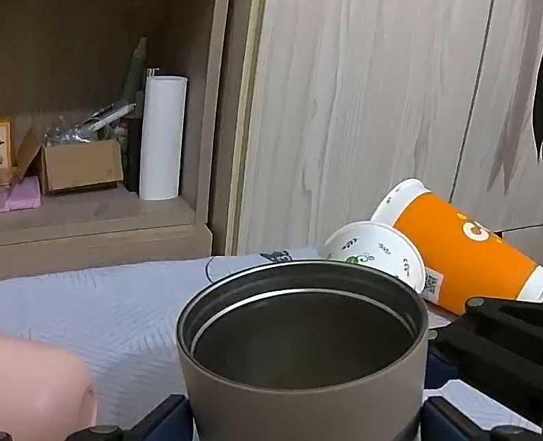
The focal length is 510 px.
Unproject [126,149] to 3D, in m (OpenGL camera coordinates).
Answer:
(-0.220, 0.111, -0.749)

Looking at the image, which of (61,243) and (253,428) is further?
(61,243)

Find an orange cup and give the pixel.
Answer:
(474, 259)

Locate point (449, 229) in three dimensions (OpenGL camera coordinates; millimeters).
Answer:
(127, -4, -351)

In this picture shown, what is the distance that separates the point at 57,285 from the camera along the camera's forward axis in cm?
33.3

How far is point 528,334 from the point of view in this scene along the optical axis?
0.161m

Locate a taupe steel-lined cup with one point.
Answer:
(303, 381)

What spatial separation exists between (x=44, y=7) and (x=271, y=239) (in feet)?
1.757

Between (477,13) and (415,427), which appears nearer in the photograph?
(415,427)

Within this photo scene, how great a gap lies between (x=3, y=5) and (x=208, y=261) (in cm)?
62.3

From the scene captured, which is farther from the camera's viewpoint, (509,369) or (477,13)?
(477,13)

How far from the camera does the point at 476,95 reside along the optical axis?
2.448 feet

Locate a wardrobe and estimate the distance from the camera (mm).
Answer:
(399, 67), 667 mm

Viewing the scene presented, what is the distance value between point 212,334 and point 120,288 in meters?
0.207

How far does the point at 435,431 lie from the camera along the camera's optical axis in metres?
0.118

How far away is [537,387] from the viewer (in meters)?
0.136

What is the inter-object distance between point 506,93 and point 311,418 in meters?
0.815

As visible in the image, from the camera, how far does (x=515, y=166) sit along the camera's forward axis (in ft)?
2.842

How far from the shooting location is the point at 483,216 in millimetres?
880

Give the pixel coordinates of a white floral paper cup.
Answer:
(375,255)

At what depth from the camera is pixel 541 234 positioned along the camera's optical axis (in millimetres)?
1026
